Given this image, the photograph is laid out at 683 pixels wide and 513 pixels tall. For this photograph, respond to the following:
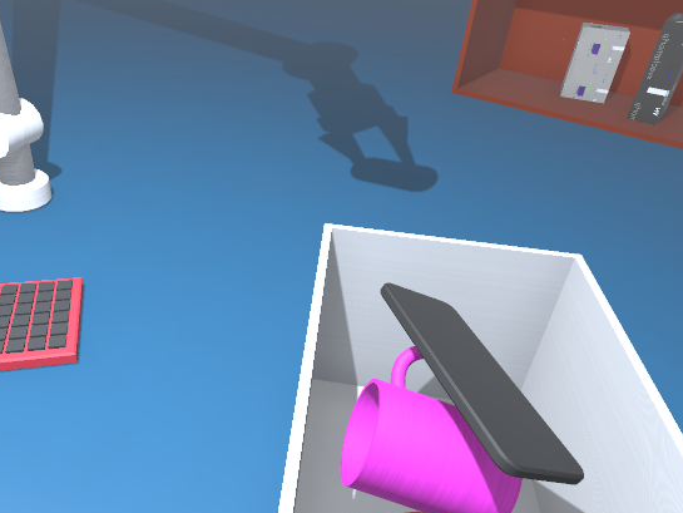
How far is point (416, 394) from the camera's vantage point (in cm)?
38.1

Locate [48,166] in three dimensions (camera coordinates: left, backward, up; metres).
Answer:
(0.471, -0.876, 0.146)

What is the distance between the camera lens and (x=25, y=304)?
56.3 centimetres

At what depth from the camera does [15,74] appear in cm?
125.2

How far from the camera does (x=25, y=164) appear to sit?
73.5cm

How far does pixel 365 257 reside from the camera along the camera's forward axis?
1.558 feet

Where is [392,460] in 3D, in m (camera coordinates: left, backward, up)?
(-0.030, -0.346, -0.122)

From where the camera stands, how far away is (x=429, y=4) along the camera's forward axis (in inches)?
102.39

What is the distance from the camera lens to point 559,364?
0.466 meters

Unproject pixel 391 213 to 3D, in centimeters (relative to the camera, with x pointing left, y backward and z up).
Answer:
(-7.2, -86.7, 6.3)

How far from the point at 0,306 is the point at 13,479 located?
8.25 inches

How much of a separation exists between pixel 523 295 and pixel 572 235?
0.432 m

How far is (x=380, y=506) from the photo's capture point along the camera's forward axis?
1.458 feet

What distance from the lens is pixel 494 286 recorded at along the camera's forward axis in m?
0.483
